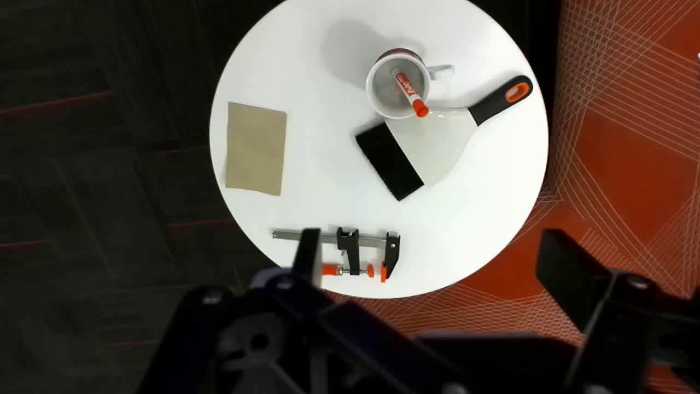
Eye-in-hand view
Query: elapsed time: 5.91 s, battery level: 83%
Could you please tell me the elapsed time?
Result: The elapsed time is 5.91 s.
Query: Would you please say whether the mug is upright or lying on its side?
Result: It is upright.
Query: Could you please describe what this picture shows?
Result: A robot gripper is seen above a round white table holding a mug with a red marker in it, a wide tool with a black and orange handle, a bar clamp and a tan square of material.
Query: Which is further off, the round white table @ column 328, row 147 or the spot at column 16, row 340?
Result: spot at column 16, row 340
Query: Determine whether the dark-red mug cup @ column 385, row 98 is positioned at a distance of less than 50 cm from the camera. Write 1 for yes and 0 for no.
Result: 0
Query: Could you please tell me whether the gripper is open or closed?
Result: It is open.
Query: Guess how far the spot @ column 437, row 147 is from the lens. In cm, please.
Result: 69.0
